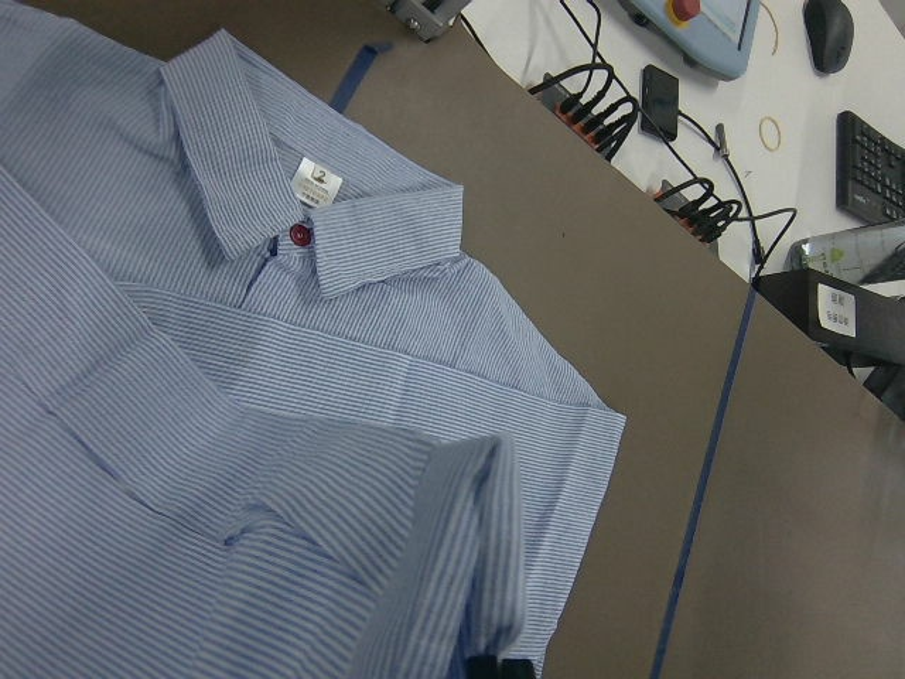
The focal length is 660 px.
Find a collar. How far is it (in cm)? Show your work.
Pixel: (318, 212)
Edges: (174, 110), (413, 268)
Size in the image = √((413 - 174)² + (268 - 110)²) = 287 px
Physical size ≈ 15.3 cm
Distance = focal length · physical size / size in the image = 660 · 15.3 / 287 = 35.2 cm
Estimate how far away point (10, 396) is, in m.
0.291
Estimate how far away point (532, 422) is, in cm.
45.1
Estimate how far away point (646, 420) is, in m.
0.514
